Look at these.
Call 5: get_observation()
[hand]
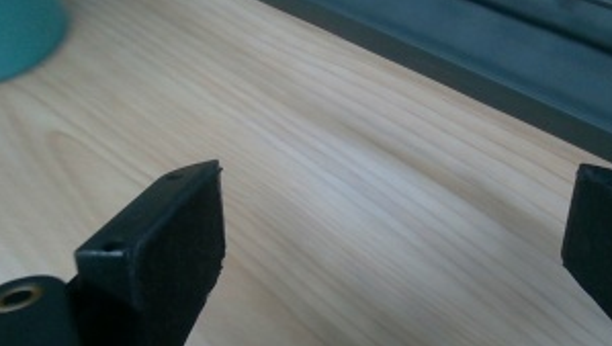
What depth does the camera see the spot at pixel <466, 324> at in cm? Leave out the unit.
12.9
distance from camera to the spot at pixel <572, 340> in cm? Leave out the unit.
12.2
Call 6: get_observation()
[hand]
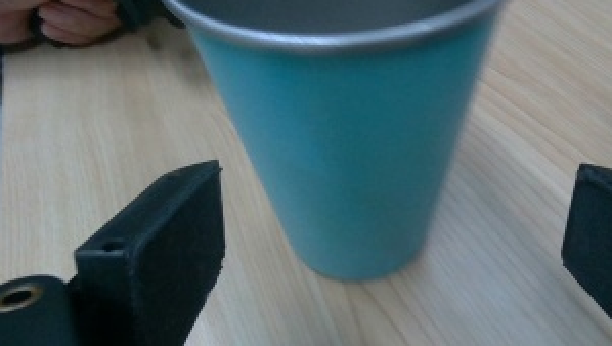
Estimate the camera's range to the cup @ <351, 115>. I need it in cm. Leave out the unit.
10.1
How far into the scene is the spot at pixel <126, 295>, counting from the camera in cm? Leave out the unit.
6.7
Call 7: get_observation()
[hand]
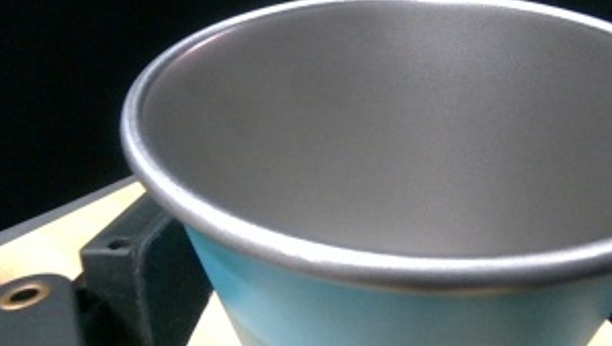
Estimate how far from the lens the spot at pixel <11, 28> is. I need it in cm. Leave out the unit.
47.3
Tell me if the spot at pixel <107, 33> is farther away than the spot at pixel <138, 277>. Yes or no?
yes
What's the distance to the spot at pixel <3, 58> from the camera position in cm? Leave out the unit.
47.6
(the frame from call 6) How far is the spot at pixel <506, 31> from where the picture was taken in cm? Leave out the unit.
26.5
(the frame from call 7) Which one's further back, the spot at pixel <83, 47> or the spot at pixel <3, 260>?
spot at pixel <83, 47>
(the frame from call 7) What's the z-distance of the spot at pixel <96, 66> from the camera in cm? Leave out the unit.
53.8
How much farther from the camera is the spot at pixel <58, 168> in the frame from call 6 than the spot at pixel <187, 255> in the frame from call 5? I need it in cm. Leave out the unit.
14.6
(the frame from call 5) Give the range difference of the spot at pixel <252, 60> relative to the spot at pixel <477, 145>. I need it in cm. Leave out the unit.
3.8
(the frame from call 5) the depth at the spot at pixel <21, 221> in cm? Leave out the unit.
16.9
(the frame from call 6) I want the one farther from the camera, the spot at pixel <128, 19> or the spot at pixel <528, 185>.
spot at pixel <128, 19>
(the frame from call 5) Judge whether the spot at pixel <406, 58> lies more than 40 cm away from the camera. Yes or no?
no
